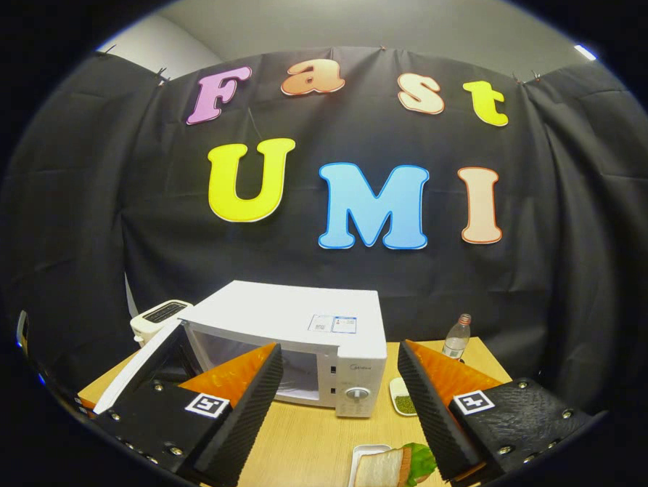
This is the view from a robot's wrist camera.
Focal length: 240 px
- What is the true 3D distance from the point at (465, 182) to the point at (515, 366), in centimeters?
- 91.1 centimeters
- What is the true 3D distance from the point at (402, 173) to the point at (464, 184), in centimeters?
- 22.7 centimeters
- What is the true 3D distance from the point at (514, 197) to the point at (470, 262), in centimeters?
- 34.2 centimeters
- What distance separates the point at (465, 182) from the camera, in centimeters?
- 66.2 centimeters
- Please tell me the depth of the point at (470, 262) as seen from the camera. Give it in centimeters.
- 68.2 centimeters
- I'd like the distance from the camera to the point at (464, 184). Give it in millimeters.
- 664 millimeters
